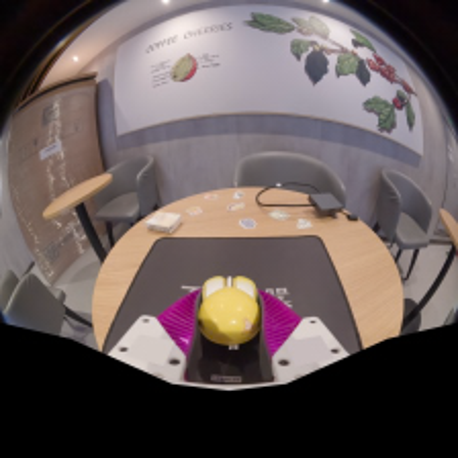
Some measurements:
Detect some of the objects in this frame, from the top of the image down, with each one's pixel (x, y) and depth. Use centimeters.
- gray chair: [266, 168]; 104.7 cm
- gray chair: [131, 193]; 158.8 cm
- black power adapter: [326, 205]; 34.3 cm
- small paper sticker: [279, 215]; 37.5 cm
- small paper sticker: [248, 223]; 35.2 cm
- small paper sticker: [303, 223]; 34.4 cm
- black desk mat: [301, 272]; 23.3 cm
- small wooden table: [369, 275]; 21.2 cm

